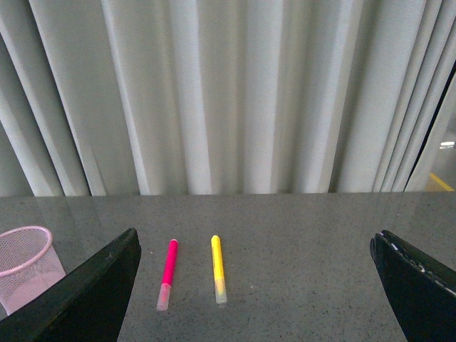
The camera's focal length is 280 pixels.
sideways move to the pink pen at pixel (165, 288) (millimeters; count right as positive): -102
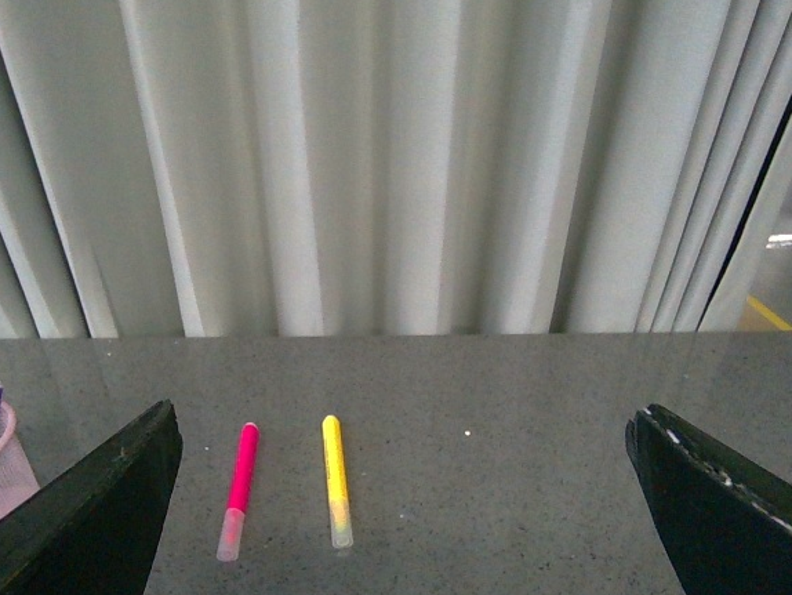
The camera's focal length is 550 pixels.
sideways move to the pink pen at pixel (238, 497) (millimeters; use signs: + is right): -98
